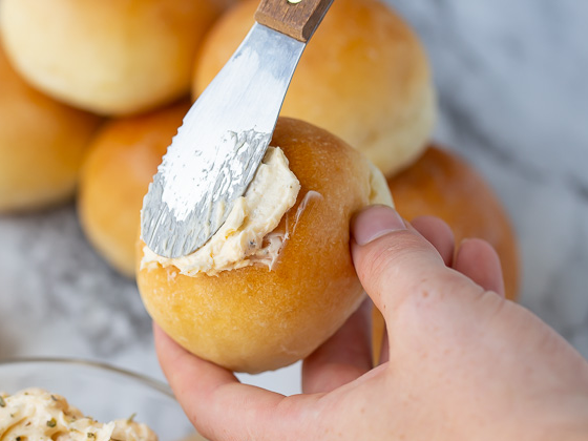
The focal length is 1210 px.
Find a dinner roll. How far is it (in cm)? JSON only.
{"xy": [294, 273], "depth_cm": 35.1}
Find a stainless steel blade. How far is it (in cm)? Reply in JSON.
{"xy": [218, 144], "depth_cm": 34.7}
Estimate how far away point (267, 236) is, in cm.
34.7
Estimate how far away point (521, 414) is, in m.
0.293
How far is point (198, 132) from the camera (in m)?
0.352
